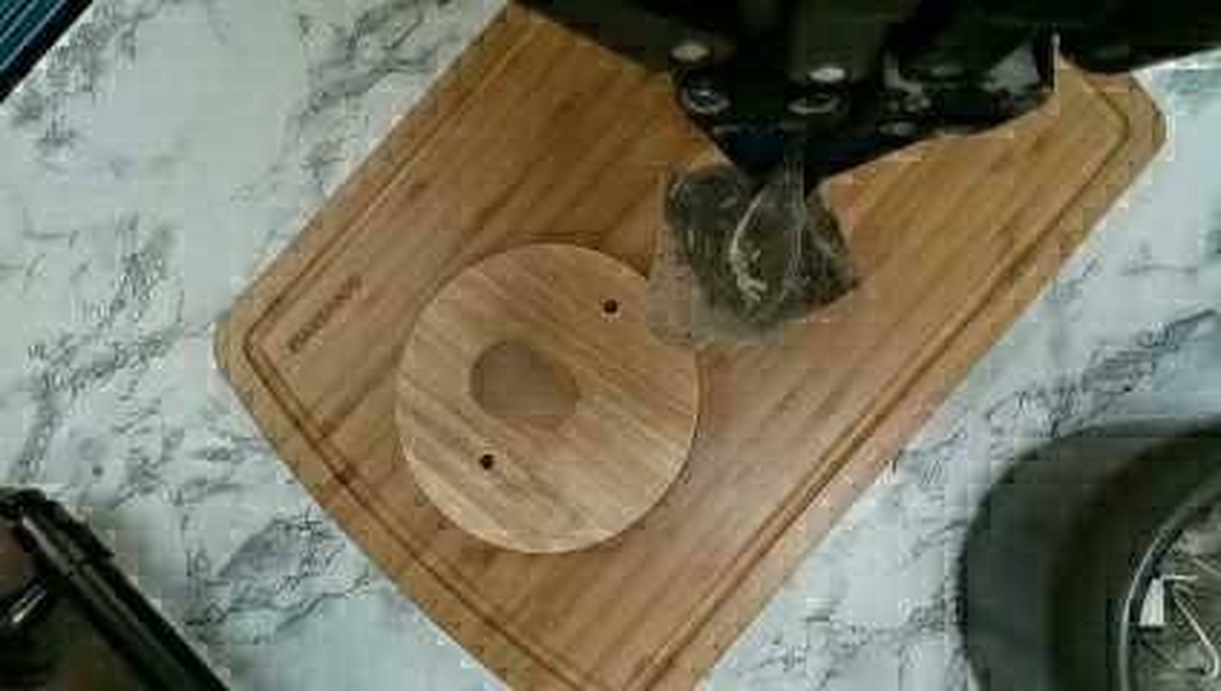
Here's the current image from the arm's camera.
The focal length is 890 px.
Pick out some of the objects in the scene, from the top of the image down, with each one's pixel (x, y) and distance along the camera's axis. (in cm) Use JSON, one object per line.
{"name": "wooden cutting board", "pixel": [539, 133], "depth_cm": 45.3}
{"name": "round wooden board", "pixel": [537, 413], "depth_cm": 35.6}
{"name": "black round container", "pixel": [1061, 557], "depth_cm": 30.7}

